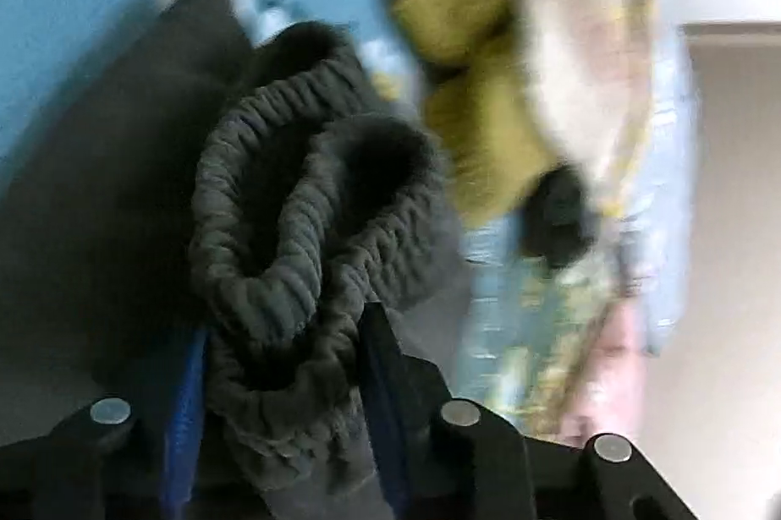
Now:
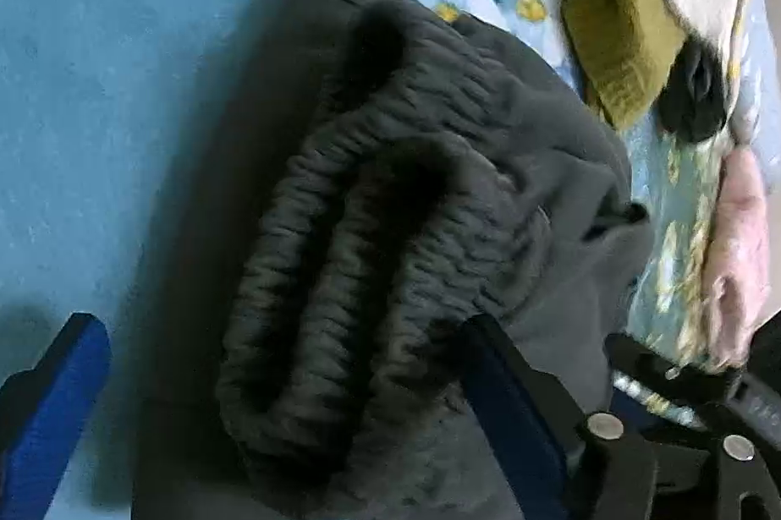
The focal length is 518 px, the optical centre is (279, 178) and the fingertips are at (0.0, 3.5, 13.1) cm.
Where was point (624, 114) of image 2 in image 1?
[465, 209]
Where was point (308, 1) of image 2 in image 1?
[171, 24]
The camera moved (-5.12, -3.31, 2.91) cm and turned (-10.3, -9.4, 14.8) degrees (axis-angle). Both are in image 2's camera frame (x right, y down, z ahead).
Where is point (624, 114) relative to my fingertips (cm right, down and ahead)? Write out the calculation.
In image 1: (465, 209)
Lens distortion: too large to triangulate
Estimated depth ≈ 27.0 cm
Right of the camera ≈ 21.6 cm
Down from the camera ≈ -4.0 cm
From the fingertips = (right, down, depth) - fingertips = (21.6, -4.0, 27.0) - (0.0, 3.5, 13.1) = (21.6, -7.5, 13.9) cm
Would closing now pinch that exact spot? no
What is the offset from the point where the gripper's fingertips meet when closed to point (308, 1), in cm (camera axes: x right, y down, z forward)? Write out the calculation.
In image 1: (171, 24)
Lens distortion: too large to triangulate
Estimated depth ≈ 16.0 cm
Right of the camera ≈ 0.9 cm
Down from the camera ≈ -5.7 cm
From the fingertips = (right, down, depth) - fingertips = (0.9, -5.7, 16.0) - (0.0, 3.5, 13.1) = (0.9, -9.2, 2.9) cm
Would closing now pinch that exact spot? no
